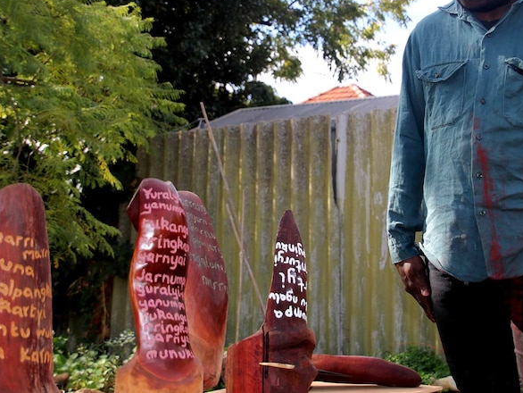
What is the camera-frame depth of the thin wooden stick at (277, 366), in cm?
185.1
